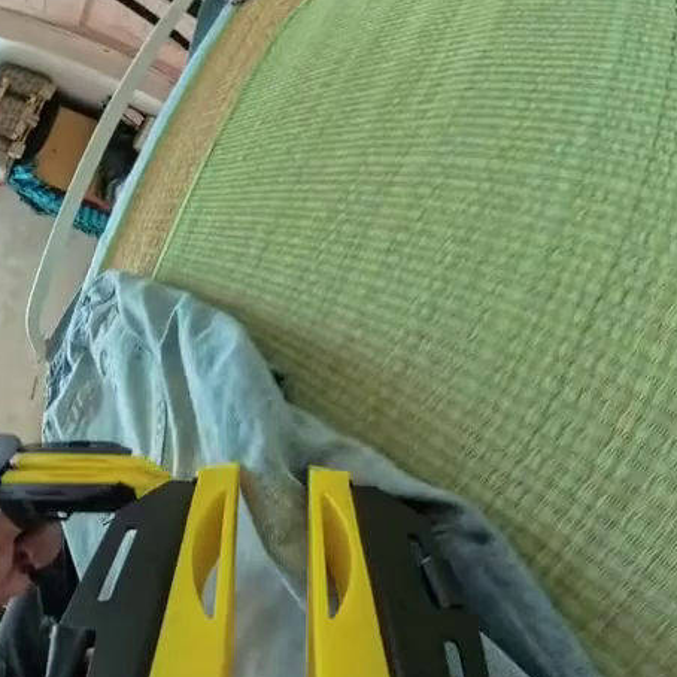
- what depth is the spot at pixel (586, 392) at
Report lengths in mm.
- About 183 millimetres
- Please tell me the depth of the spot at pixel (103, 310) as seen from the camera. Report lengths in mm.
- About 492 millimetres
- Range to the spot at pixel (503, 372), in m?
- About 0.213 metres
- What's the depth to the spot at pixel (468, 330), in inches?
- About 9.2 inches
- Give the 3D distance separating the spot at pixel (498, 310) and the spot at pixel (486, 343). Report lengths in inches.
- About 0.8 inches
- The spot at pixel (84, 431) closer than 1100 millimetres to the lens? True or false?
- True
